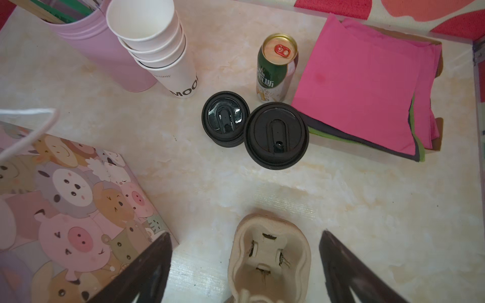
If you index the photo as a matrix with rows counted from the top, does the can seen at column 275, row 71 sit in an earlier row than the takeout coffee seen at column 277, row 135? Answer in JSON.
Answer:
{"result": "yes"}
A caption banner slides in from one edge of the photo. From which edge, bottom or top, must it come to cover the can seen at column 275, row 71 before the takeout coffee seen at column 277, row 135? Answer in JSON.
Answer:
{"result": "top"}
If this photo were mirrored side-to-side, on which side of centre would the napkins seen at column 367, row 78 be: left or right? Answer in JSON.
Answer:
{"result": "left"}
